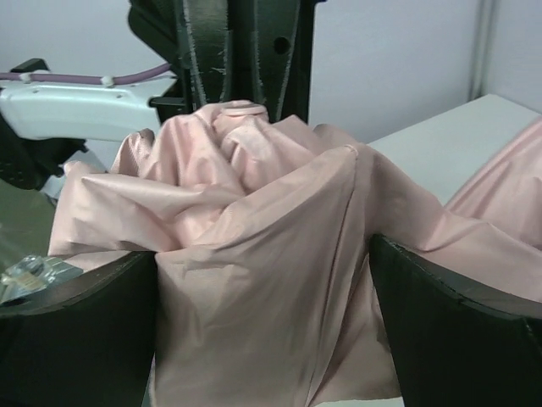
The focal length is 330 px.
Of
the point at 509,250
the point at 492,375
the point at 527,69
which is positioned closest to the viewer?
the point at 492,375

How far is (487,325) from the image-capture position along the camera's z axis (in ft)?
0.206

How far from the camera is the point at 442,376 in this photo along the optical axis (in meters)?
0.083

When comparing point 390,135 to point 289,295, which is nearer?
point 289,295

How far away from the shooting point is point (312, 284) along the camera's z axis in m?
0.123

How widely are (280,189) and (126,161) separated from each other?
7.2 cm

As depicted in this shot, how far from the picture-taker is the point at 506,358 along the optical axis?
0.058 meters

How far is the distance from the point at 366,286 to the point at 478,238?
5.1cm

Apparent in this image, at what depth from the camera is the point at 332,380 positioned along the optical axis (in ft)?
0.453

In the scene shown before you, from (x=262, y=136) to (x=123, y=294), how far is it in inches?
2.73

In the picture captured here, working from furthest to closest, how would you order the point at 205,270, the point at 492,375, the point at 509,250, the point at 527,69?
the point at 527,69, the point at 509,250, the point at 205,270, the point at 492,375

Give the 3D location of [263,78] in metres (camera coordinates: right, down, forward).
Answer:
(-0.005, -0.062, 0.160)

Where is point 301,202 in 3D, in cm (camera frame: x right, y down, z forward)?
(0.8, -0.1, 10.4)

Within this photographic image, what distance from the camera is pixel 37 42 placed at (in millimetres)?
578

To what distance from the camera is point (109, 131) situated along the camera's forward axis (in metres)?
0.325

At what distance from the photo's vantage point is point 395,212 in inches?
5.11

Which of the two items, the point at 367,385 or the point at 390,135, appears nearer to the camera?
the point at 367,385

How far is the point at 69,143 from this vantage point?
0.402 meters

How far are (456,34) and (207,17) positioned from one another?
813mm

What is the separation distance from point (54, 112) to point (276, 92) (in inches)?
10.82

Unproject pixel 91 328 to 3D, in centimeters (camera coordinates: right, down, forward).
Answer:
(-4.3, 2.9, 7.7)

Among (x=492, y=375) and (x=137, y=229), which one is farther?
(x=137, y=229)

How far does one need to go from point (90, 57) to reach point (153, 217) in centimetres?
64.0
